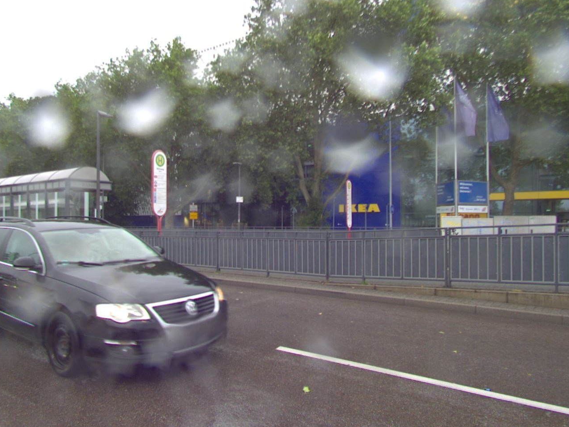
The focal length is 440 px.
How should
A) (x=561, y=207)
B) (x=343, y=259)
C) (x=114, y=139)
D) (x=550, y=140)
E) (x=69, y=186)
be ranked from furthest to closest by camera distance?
1. (x=561, y=207)
2. (x=114, y=139)
3. (x=550, y=140)
4. (x=69, y=186)
5. (x=343, y=259)

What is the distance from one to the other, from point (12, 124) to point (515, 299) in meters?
57.8

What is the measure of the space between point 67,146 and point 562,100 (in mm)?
39075

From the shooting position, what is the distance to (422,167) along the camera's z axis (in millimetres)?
39032

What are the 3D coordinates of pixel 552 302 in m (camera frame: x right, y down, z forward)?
(3.68, 1.21, 6.77)

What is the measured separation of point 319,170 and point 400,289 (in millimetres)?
29236

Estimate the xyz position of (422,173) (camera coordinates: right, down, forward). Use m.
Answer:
(10.75, -3.08, 37.09)

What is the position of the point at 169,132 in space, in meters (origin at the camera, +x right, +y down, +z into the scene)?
(-10.64, -7.28, 39.77)

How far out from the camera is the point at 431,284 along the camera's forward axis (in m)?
7.91

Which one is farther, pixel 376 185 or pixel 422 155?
pixel 376 185

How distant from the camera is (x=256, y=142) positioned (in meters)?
32.5

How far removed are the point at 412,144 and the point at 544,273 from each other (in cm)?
3273

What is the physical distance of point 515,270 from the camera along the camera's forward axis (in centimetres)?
712

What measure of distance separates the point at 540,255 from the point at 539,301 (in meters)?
0.66

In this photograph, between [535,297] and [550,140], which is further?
[550,140]

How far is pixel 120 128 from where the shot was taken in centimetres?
4021

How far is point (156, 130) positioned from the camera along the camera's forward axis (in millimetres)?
38340

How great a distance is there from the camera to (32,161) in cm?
5502

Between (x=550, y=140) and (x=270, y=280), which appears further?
(x=550, y=140)

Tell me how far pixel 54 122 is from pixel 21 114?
16.5m

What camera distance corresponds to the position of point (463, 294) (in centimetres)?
741

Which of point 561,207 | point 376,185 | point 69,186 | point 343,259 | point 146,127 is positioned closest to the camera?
point 343,259

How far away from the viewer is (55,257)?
18.6 ft
